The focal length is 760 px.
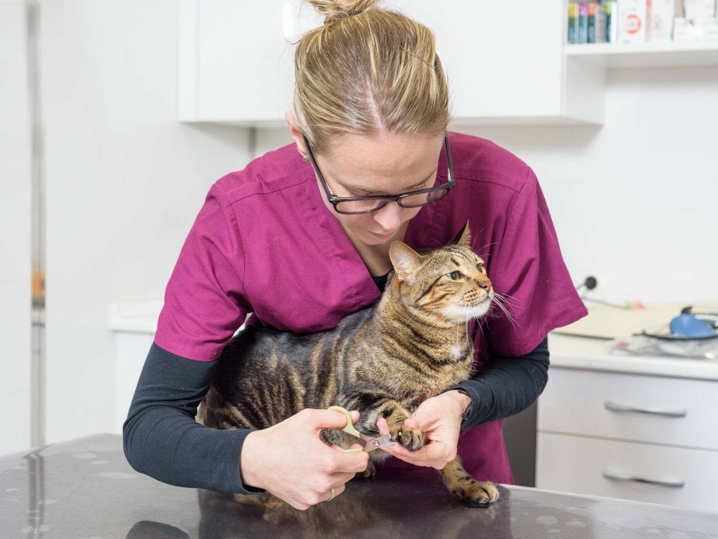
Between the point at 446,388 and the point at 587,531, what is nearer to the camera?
the point at 587,531

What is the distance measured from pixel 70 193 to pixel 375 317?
130 centimetres

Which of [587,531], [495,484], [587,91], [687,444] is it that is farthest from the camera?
[587,91]

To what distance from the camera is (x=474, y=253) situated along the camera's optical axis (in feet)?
3.79

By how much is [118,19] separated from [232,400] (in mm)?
1517

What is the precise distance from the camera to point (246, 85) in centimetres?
241

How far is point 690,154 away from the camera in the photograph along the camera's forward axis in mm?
2275

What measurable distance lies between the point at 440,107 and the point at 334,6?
23 centimetres

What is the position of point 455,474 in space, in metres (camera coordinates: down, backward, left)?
(0.29, -1.07, -0.14)

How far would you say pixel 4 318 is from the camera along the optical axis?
194cm

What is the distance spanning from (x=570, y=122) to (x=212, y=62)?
1140 millimetres

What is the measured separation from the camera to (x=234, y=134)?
9.10 ft

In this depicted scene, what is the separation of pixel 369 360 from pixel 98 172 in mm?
1407

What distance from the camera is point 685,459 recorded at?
1.85m

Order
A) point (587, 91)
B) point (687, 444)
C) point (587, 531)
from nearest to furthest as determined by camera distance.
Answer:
1. point (587, 531)
2. point (687, 444)
3. point (587, 91)

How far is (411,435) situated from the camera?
89 cm

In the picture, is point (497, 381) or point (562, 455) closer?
point (497, 381)

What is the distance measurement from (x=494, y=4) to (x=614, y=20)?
13.9 inches

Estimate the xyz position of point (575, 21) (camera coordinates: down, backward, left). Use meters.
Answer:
(-0.70, -2.12, -0.61)

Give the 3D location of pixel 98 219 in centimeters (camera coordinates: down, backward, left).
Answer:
(-14, -221, 75)

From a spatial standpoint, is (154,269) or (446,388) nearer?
(446,388)

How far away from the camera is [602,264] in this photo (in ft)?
7.97

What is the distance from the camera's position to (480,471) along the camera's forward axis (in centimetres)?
130
